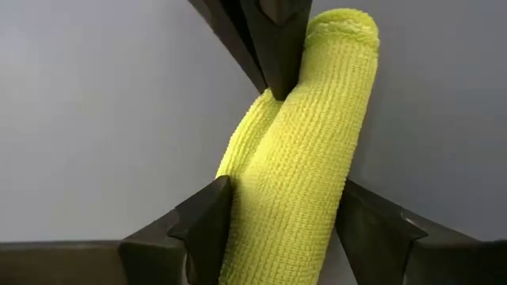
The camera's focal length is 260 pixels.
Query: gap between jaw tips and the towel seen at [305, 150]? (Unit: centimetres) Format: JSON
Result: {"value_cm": 2.9}
